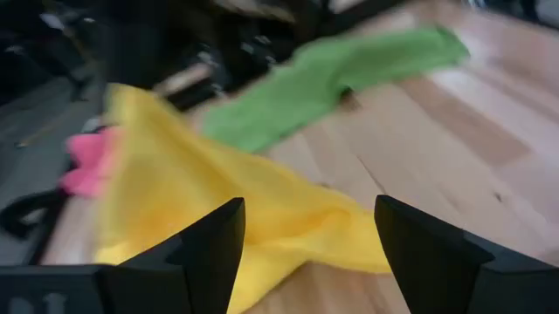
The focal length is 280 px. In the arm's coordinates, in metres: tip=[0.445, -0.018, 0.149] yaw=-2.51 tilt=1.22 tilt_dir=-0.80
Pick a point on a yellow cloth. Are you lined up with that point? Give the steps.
Yellow cloth: at (179, 174)
Where the gripper would land if it went straight down: below the image
Gap right in the image ~ -0.081 m
Gap up in the image ~ 0.055 m
Image right, in the arm's axes = (cos(yaw), sin(yaw)) = (cos(-2.51), sin(-2.51)) = (-0.807, -0.590)
Image up, in the arm's axes = (-sin(yaw), cos(yaw)) = (0.590, -0.807)
Move = gap right * image right + gap up * image up = -0.081 * (-0.807, -0.590) + 0.055 * (0.590, -0.807) = (0.098, 0.003) m
Goal = tip + move = (0.445, -0.018) + (0.098, 0.003) = (0.543, -0.015) m
Distance to move = sqrt(0.098**2 + 0.003**2) = 0.098 m
Lined up (within 0.02 m)? 0.098 >= 0.02, so no
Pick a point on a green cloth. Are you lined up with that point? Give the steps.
Green cloth: at (338, 64)
Where the gripper would land if it went straight down: below the image
Gap right in the image ~ 0.035 m
Gap up in the image ~ 0.304 m
Image right, in the arm's axes = (cos(yaw), sin(yaw)) = (cos(-2.51), sin(-2.51)) = (-0.807, -0.590)
Image up, in the arm's axes = (-sin(yaw), cos(yaw)) = (0.590, -0.807)
Move = gap right * image right + gap up * image up = 0.035 * (-0.807, -0.590) + 0.304 * (0.590, -0.807) = (0.151, -0.266) m
Goal = tip + move = (0.445, -0.018) + (0.151, -0.266) = (0.596, -0.284) m
Distance to move = sqrt(0.151**2 + (-0.266)**2) = 0.306 m
Lined up (within 0.02 m)? 0.306 >= 0.02, so no
